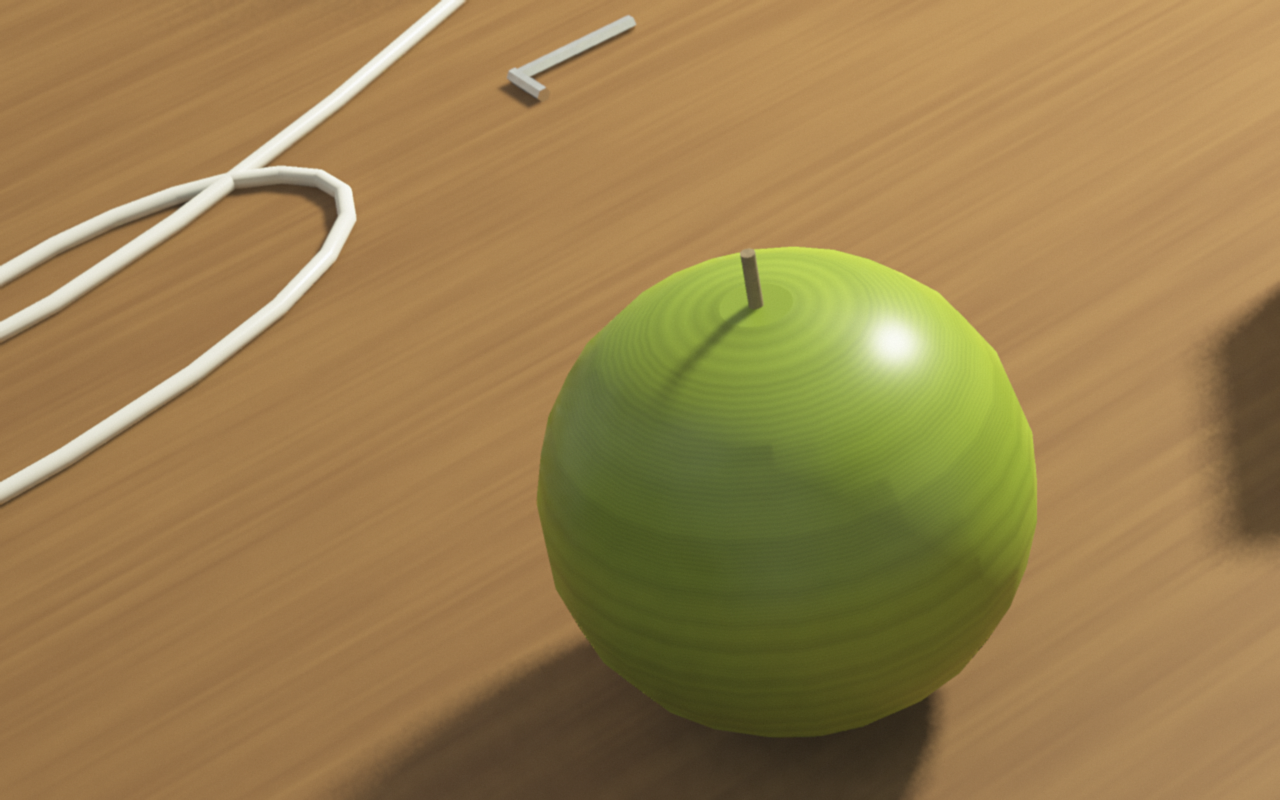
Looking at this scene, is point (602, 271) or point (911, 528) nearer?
point (911, 528)

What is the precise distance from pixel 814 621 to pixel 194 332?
22.0 centimetres

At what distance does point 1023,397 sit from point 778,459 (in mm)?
127

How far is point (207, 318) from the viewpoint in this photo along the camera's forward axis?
664 millimetres

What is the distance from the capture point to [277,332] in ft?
2.15

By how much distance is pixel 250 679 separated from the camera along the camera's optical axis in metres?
0.56

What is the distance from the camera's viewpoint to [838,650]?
0.49 m

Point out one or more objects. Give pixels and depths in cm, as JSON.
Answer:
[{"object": "hex key", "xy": [564, 56], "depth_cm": 72.5}]

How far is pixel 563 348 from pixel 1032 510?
151 mm

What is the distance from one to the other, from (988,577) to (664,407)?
2.34 inches

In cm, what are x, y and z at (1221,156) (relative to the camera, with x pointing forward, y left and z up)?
(65.2, -12.3, 5.1)

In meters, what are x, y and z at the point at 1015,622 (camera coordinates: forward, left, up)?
(0.545, -0.066, -0.039)

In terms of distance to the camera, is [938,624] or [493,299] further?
[493,299]

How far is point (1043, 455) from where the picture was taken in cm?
58.1

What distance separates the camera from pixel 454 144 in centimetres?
70.6

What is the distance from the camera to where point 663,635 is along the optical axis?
1.618ft

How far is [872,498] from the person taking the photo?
0.48 meters

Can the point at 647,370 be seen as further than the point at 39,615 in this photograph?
No
